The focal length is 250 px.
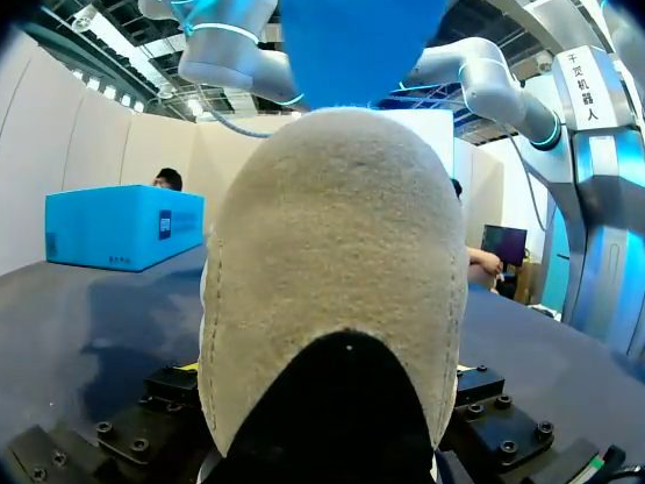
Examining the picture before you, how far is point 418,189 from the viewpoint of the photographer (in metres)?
0.07

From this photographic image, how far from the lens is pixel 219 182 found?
7.735 ft

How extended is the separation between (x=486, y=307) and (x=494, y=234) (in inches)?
95.47

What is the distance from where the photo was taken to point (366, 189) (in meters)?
0.06

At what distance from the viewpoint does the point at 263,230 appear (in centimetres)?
6.2

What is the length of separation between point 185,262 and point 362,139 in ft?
1.49

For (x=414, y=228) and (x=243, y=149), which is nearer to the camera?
(x=414, y=228)

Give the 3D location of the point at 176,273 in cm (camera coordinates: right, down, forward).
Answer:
(-23.5, 4.7, 34.2)

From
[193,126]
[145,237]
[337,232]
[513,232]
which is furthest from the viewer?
[193,126]

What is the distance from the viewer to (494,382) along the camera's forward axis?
69 millimetres

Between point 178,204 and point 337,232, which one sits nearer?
point 337,232

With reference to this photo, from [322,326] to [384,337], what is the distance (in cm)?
1.5

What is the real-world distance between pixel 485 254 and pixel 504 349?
1.05m

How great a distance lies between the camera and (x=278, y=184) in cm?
6.5

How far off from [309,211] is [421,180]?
3.3 cm

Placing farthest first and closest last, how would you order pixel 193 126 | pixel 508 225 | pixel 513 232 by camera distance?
pixel 508 225, pixel 193 126, pixel 513 232

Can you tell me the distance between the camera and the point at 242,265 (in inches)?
2.45

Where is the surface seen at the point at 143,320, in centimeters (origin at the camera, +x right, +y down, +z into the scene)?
(-16.9, 7.0, 17.8)

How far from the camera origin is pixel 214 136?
231.6 cm

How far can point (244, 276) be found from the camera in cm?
6.1

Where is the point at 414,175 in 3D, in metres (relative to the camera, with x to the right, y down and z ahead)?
(0.026, -0.020, 0.066)

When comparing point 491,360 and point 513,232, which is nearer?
point 491,360

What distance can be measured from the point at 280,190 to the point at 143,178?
2736mm
